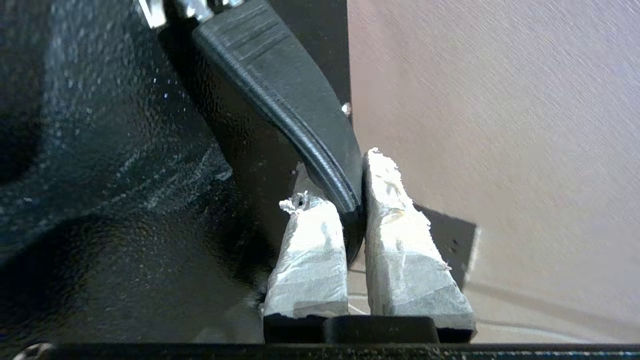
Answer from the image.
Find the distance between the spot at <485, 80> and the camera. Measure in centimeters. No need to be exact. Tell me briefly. In camera coordinates, the spot at <485, 80> has a depth of 27cm.
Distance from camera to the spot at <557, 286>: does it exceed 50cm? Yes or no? no
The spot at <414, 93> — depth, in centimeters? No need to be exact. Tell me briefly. The spot at <414, 93> lies at roughly 31cm from the camera.
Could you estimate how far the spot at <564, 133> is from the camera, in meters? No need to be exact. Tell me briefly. From where the picture was taken, the spot at <564, 133> is about 0.27m away.
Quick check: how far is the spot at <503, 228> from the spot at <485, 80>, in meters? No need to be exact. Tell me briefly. The vector from the spot at <503, 228> to the spot at <485, 80> has a length of 0.17m.
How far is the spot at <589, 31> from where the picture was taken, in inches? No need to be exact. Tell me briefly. The spot at <589, 31> sits 9in from the camera.
